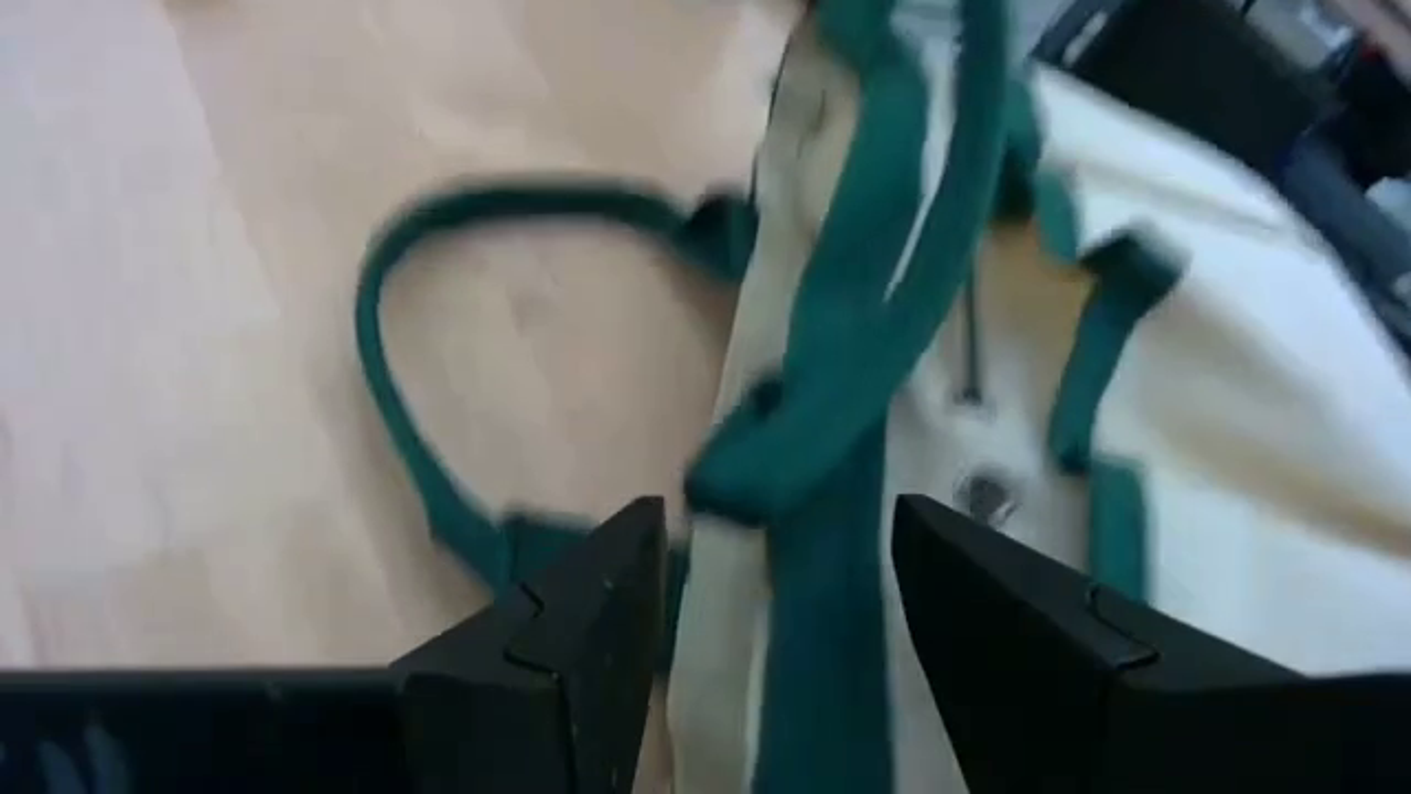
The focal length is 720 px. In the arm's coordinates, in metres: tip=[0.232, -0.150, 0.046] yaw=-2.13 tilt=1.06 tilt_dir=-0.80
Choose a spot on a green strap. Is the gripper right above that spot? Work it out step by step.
Green strap: at (508, 548)
Going straight down, the gripper lands at: (778, 525)
Offset right in the image ≈ -0.035 m
Offset up in the image ≈ 0.011 m, ignoring height (the point only appears below the landing spot because of the viewpoint)
Image right, in the arm's axes = (cos(yaw), sin(yaw)) = (cos(-2.13), sin(-2.13)) = (-0.531, -0.848)
Image up, in the arm's axes = (-sin(yaw), cos(yaw)) = (0.848, -0.531)
Move = offset right × image right + offset up × image up = -0.035 × (-0.531, -0.848) + 0.011 × (0.848, -0.531) = (0.028, 0.024) m
Target = tip + move = (0.232, -0.150) + (0.028, 0.024) = (0.260, -0.126) m
Distance to move = √(0.028² + 0.024²) = 0.037 m
Lined up (within 0.02 m)? 0.037 ≥ 0.02, so no
